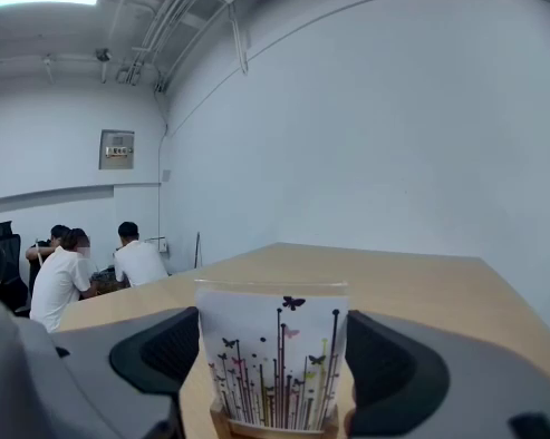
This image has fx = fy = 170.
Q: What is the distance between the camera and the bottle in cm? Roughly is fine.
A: This image doesn't seem to have a bottle in it.
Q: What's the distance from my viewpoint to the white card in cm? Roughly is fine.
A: 7 cm, roughly.
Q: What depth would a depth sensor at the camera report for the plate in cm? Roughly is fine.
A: This image doesn't seem to have a plate in it.
